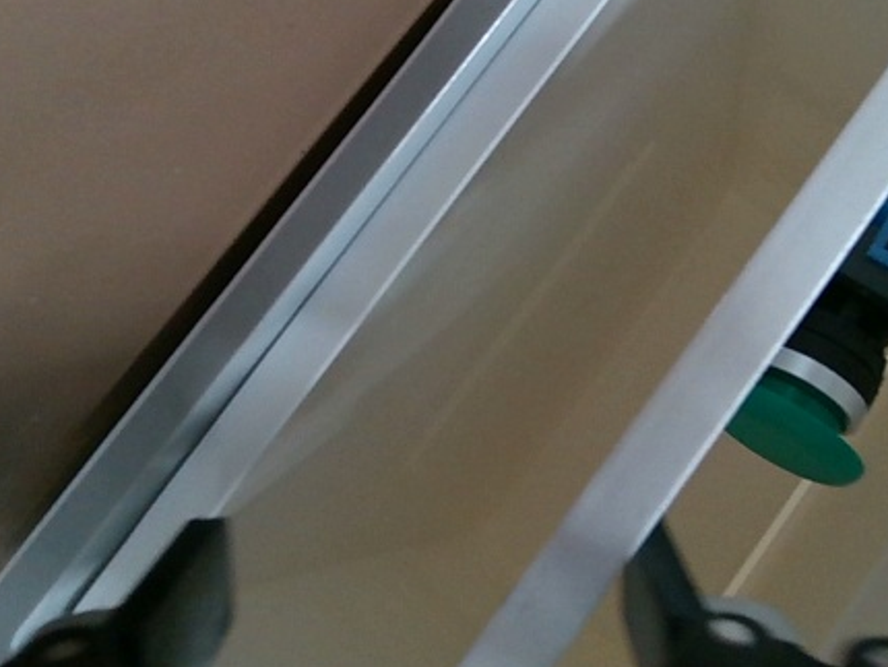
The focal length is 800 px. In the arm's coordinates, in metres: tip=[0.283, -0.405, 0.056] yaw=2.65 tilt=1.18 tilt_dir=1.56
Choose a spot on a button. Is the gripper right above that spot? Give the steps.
Button: at (845, 358)
Spot straight below the gripper: (307, 428)
Gap right in the picture ≈ 0.101 m
Gap up in the picture ≈ -0.015 m (measured in the arm's xy plane; from this camera angle, the point appears above the landing spot)
Picture right, in the arm's axes = (cos(yaw), sin(yaw)) = (cos(2.65), sin(2.65)) = (-0.882, 0.472)
Picture up, in the arm's axes = (-sin(yaw), cos(yaw)) = (-0.472, -0.882)
Move = gap right × picture right + gap up × picture up = 0.101 × (-0.882, 0.472) + (-0.015) × (-0.472, -0.882) = (-0.082, 0.061) m
Target = tip + move = (0.283, -0.405) + (-0.082, 0.061) = (0.201, -0.344) m
Length of the move = √((-0.082)² + 0.061²) = 0.102 m
Lined up (within 0.02 m)? 0.102 ≥ 0.02, so no
